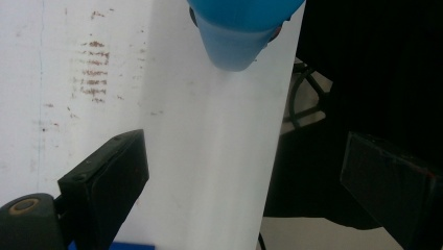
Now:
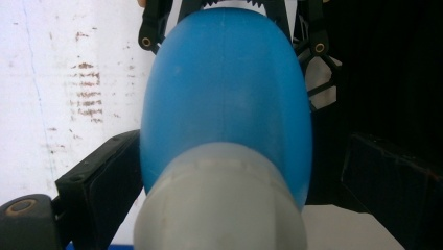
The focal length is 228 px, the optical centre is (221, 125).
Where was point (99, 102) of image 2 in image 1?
[104, 82]
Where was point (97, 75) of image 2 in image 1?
[107, 55]
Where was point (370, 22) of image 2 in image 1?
[363, 39]
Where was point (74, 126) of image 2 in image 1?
[73, 104]
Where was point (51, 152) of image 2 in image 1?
[43, 130]
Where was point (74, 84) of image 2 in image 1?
[81, 62]
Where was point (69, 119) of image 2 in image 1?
[69, 96]
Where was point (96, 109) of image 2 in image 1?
[100, 89]
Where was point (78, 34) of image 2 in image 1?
[94, 13]
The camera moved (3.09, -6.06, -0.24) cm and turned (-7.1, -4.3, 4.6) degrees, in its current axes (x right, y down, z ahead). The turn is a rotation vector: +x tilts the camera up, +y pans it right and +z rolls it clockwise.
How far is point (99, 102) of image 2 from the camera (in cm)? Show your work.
Match in image 1: (104, 82)
Lens distortion: small
With the camera's turn undone = (104, 82) rotated by (7.1, 4.3, -4.6) degrees = (118, 63)
Parallax in y = 63 - 102 = -39 px
Pixels from centre = 63 - 125 = -62 px
Depth = (focal length * move down - pixels from centre * move ahead) / parallax = (228 * (-6.06) - (-62) * (-0.24)) / (-39) = (-1381.68 - 14.88) / (-39) = -1396.56 / (-39) = 35.8 cm
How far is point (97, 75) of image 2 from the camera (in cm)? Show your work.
Match in image 1: (107, 55)
Lens distortion: small
With the camera's turn undone = (107, 55) rotated by (7.1, 4.3, -4.6) degrees = (117, 35)
Parallax in y = 35 - 75 = -40 px
Pixels from centre = 35 - 125 = -90 px
Depth = (focal length * move down - pixels from centre * move ahead) / parallax = (228 * (-6.06) - (-90) * (-0.24)) / (-40) = (-1381.68 - 21.6) / (-40) = -1403.28 / (-40) = 35.1 cm
